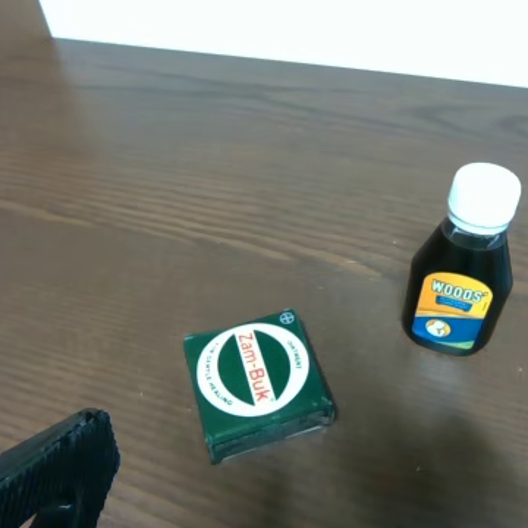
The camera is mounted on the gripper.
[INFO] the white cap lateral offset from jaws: 72 mm right
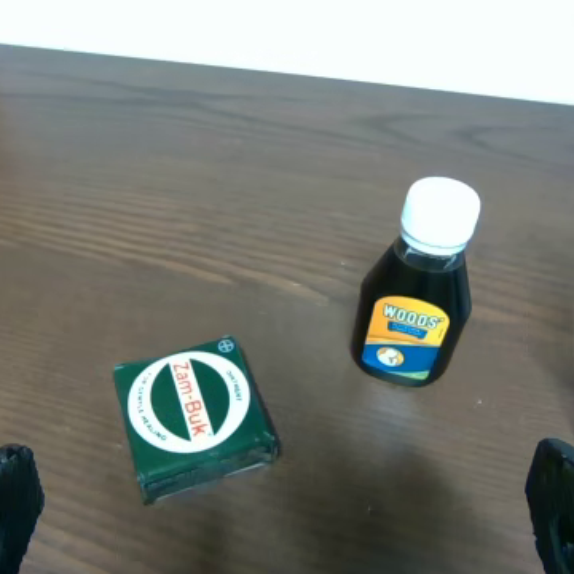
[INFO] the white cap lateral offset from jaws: 72 mm right
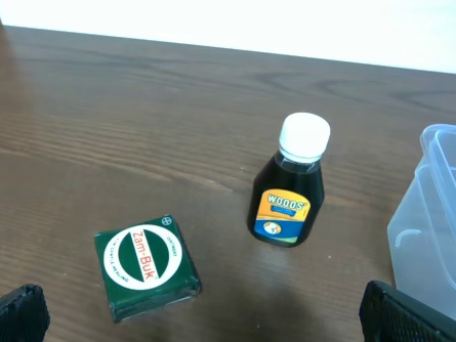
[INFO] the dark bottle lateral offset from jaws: 66 mm right
